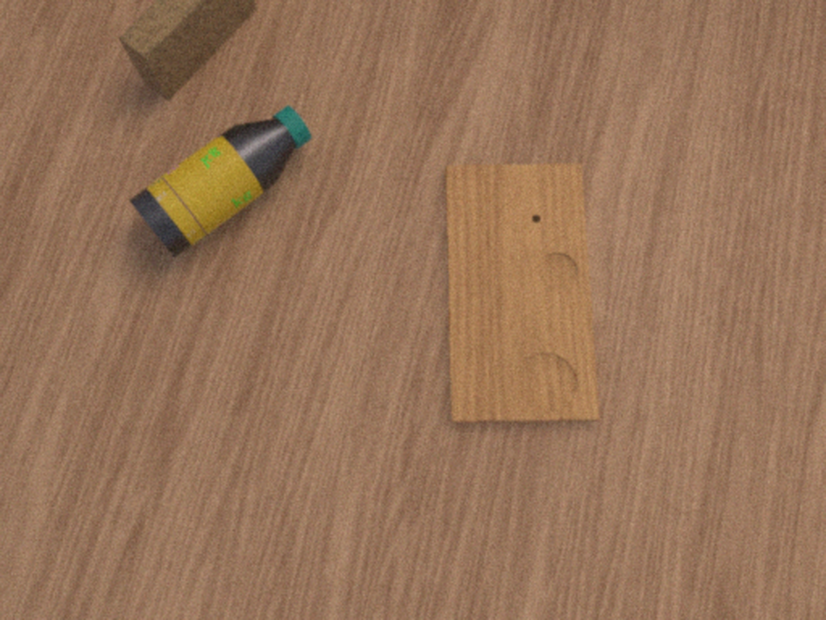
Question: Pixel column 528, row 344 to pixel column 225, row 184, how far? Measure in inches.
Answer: 9.5 in.

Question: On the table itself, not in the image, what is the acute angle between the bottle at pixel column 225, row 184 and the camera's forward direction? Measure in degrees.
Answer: 51°.

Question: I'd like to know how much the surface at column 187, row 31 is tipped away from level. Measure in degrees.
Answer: 90°.

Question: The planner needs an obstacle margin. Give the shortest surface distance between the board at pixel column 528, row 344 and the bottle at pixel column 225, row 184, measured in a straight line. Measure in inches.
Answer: 4.0 in.

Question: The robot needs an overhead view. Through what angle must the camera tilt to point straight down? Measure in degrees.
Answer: 16°.

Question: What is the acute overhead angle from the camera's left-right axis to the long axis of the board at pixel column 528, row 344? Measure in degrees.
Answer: 89°.

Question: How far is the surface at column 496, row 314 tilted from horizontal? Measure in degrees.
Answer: 0°.

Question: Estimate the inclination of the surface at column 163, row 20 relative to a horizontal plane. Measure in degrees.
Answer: 0°.

